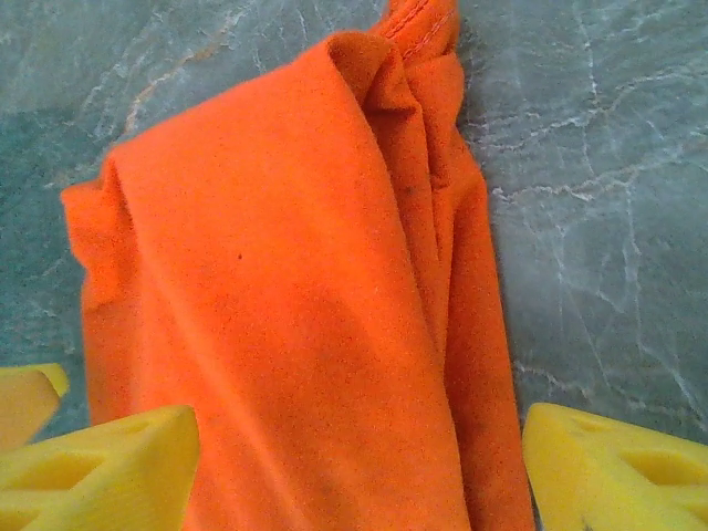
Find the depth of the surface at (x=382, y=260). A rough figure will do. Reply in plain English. Looking through the camera, the surface at (x=382, y=260) is about 10 centimeters away.
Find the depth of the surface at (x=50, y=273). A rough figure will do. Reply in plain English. Looking through the camera, the surface at (x=50, y=273) is about 27 centimeters away.
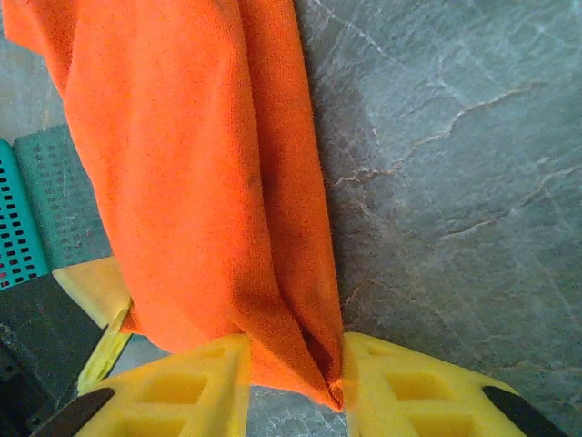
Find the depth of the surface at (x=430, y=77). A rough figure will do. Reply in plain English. Looking through the camera, the surface at (x=430, y=77) is about 7 centimeters away.
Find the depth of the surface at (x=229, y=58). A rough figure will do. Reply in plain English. Looking through the camera, the surface at (x=229, y=58) is about 9 centimeters away.
